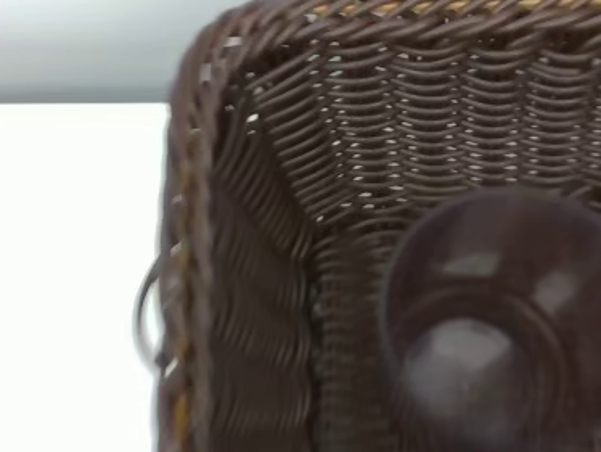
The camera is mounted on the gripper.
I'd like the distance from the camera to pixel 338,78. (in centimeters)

29.2

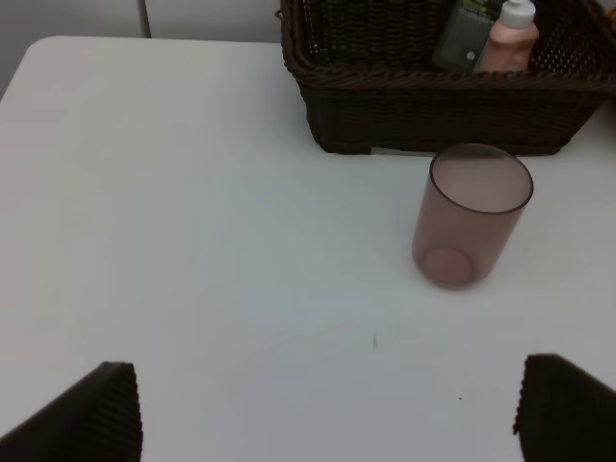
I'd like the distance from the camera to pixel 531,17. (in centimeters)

48.6

